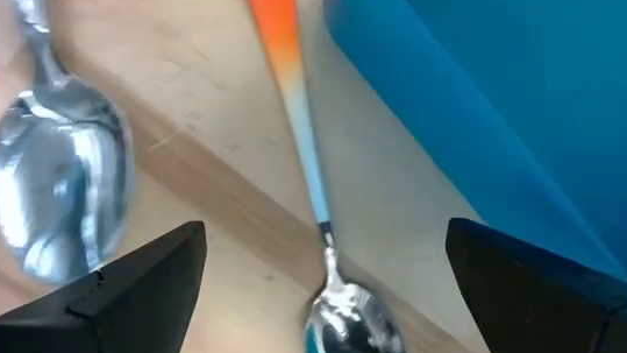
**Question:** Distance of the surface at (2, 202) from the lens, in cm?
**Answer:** Approx. 10.4 cm.

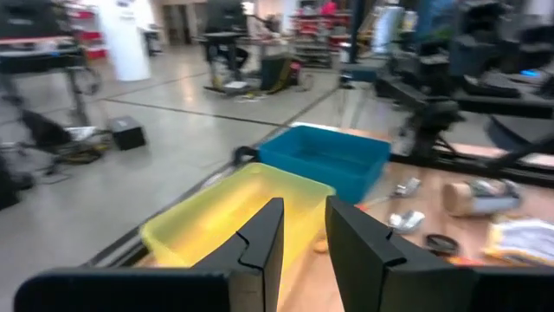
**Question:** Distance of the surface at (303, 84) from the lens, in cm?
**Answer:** Approx. 521.7 cm.

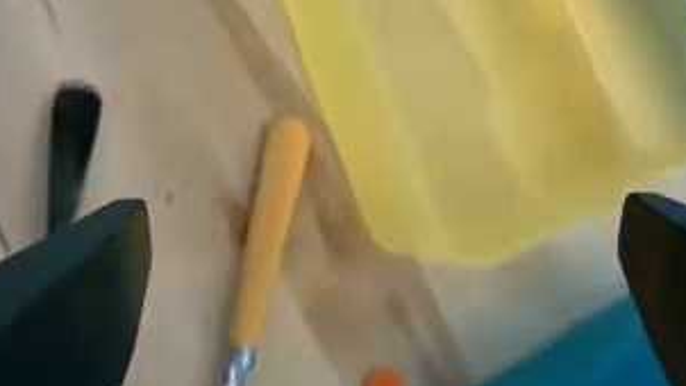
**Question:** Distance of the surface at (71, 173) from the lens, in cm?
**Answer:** Approx. 28.3 cm.

